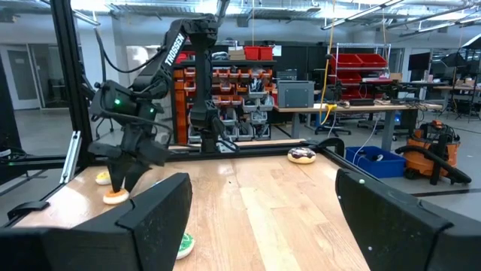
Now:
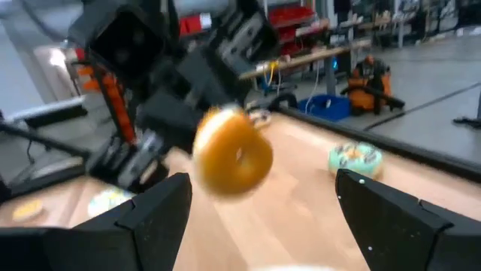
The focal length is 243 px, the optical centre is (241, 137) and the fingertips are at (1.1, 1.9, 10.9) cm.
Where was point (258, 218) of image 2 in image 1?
[283, 238]
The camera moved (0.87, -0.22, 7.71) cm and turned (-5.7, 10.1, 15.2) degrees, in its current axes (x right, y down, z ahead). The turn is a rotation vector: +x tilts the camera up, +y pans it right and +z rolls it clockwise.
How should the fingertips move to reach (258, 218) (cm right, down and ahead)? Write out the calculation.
In image 1: (283, 238)
Lens distortion: small
With the camera's turn undone = (283, 238) rotated by (5.7, -10.1, -15.2) degrees = (260, 201)
Parallax in y = 201 − 218 = -17 px
Pixels from centre = 201 − 137 = 64 px
Depth = (focal length × move down − pixels from centre × move ahead) / parallax = (243 × (-0.22) − 64 × 7.71) / (-17) = (-53.46 − 493.44) / (-17) = -546.9 / (-17) = 32.2 cm
Right of the camera = (x − centre x) × depth / focal length = (258 − 241) × 32.2 / 243 = 2.3 cm
Down from the camera = (y − centre y) × depth / focal length = (218 − 137) × 32.2 / 243 = 10.7 cm
Offset = (right, down, depth) − fingertips = (2.3, 10.7, 32.2) − (1.1, 1.9, 10.9) = (1.2, 8.8, 21.3) cm
If I closed now, would that point be between the fingertips? no
